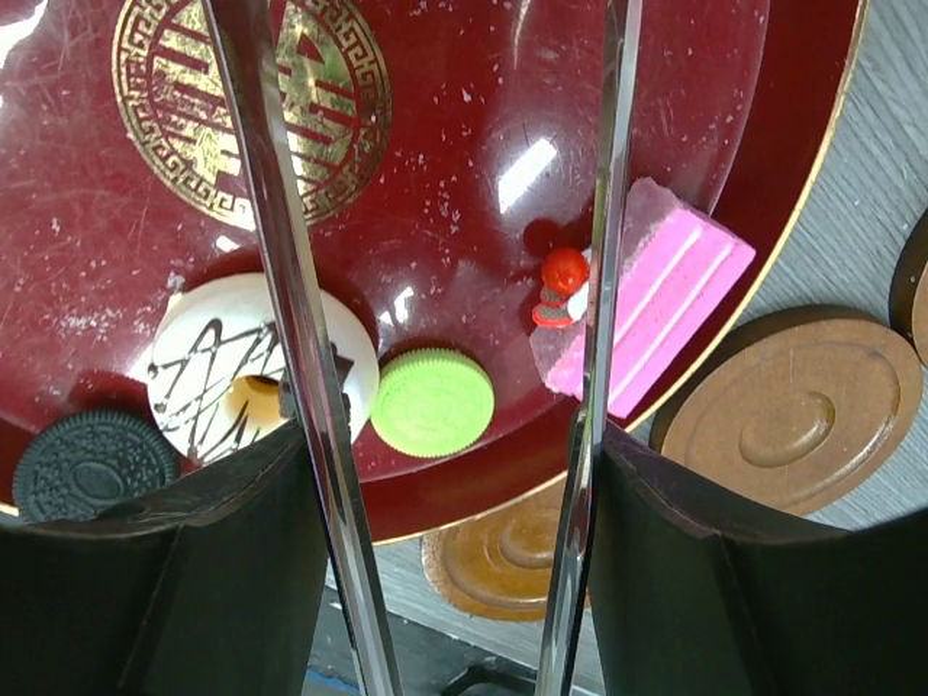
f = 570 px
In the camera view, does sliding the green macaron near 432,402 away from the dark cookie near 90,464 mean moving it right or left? right
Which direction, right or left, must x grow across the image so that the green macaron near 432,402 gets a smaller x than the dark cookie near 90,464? left
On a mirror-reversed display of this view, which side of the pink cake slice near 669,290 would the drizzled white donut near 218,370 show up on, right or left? right
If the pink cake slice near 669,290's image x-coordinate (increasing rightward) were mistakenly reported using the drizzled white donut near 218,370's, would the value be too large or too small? too small
